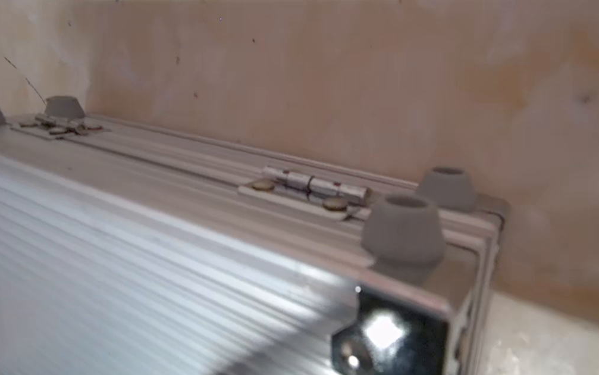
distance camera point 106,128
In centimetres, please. Looks like 15.7 centimeters.
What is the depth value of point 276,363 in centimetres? 8.2 centimeters.
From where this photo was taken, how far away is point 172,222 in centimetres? That's 8.9 centimeters.
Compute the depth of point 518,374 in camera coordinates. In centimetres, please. Its depth is about 11.2 centimeters.
